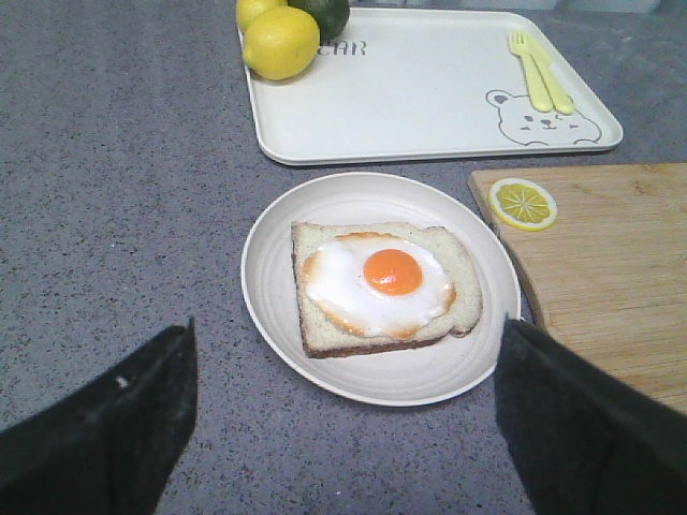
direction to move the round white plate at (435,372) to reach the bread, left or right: left
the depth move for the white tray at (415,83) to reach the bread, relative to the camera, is closer
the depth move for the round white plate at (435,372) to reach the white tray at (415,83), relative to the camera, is farther
